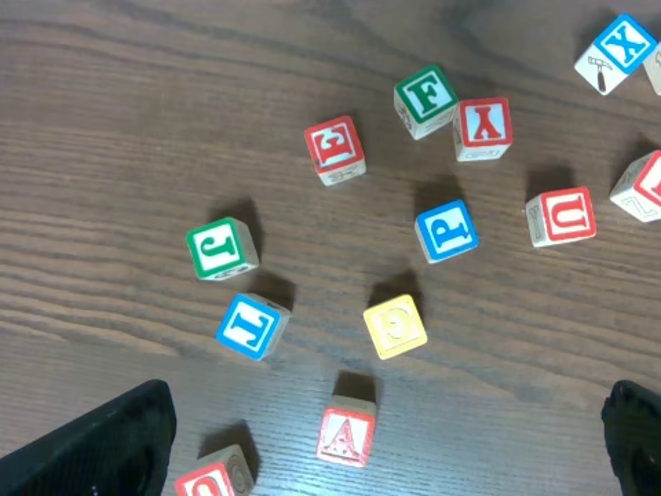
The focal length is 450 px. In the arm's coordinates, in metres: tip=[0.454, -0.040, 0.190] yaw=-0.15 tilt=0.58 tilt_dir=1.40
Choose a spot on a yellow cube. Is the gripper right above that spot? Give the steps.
Yellow cube: at (391, 317)
Where the gripper would land: (378, 340)
Gap right in the picture: about 0.008 m
Gap up in the picture: about 0.013 m
Picture right, in the arm's axes = (cos(yaw), sin(yaw)) = (cos(-0.15), sin(-0.15)) = (0.989, -0.149)
Picture up, in the arm's axes = (-sin(yaw), cos(yaw)) = (0.149, 0.989)
Move = gap right * picture right + gap up * picture up = 0.008 * (0.989, -0.149) + 0.013 * (0.149, 0.989) = (0.010, 0.012) m
New position = tip + move = (0.454, -0.040) + (0.010, 0.012) = (0.464, -0.028) m
Length of the move = sqrt(0.010^2 + 0.012^2) = 0.016 m
Lined up (within 0.02 m)? 0.016 < 0.02, so yes
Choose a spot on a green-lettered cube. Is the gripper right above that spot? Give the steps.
Green-lettered cube: at (221, 240)
Where the gripper would land: (378, 340)
Gap right in the picture: about -0.095 m
Gap up in the picture: about 0.058 m
Picture right, in the arm's axes = (cos(yaw), sin(yaw)) = (cos(-0.15), sin(-0.15)) = (0.989, -0.149)
Picture up, in the arm's axes = (-sin(yaw), cos(yaw)) = (0.149, 0.989)
Move = gap right * picture right + gap up * picture up = -0.095 * (0.989, -0.149) + 0.058 * (0.149, 0.989) = (-0.085, 0.072) m
New position = tip + move = (0.454, -0.040) + (-0.085, 0.072) = (0.369, 0.032) m
Length of the move = sqrt((-0.085)^2 + 0.072^2) = 0.111 m
Lined up (within 0.02 m)? 0.111 >= 0.02, so no
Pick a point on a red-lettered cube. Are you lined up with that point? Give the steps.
Red-lettered cube: at (331, 137)
Where the gripper would land: (378, 340)
Gap right in the picture: about -0.030 m
Gap up in the picture: about 0.122 m
Picture right, in the arm's axes = (cos(yaw), sin(yaw)) = (cos(-0.15), sin(-0.15)) = (0.989, -0.149)
Picture up, in the arm's axes = (-sin(yaw), cos(yaw)) = (0.149, 0.989)
Move = gap right * picture right + gap up * picture up = -0.030 * (0.989, -0.149) + 0.122 * (0.149, 0.989) = (-0.011, 0.125) m
New position = tip + move = (0.454, -0.040) + (-0.011, 0.125) = (0.443, 0.085) m
Length of the move = sqrt((-0.011)^2 + 0.125^2) = 0.125 m
Lined up (within 0.02 m)? 0.125 >= 0.02, so no
